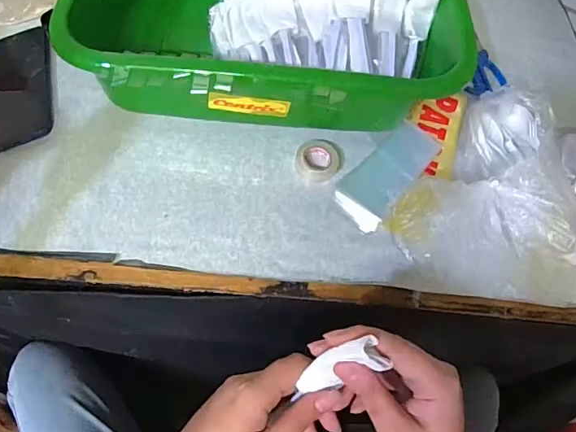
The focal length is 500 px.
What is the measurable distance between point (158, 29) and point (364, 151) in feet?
0.914

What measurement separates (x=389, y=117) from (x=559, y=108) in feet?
0.952

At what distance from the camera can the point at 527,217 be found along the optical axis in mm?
456

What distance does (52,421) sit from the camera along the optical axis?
1.583 feet

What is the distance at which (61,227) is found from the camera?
0.435 m

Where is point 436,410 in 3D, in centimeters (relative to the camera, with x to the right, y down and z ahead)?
(9.5, 12.2, 29.0)

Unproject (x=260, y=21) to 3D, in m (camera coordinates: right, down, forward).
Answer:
(-0.029, -0.202, 0.488)

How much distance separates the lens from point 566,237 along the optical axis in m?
0.446

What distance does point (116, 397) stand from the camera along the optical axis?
0.565 m

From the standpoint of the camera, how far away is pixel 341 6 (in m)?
0.464

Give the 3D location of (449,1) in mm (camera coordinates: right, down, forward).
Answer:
(163, -236, 479)

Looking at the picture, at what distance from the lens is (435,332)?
0.584 meters

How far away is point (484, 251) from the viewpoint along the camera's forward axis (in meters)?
0.451

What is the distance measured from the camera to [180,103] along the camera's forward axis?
45.6 cm
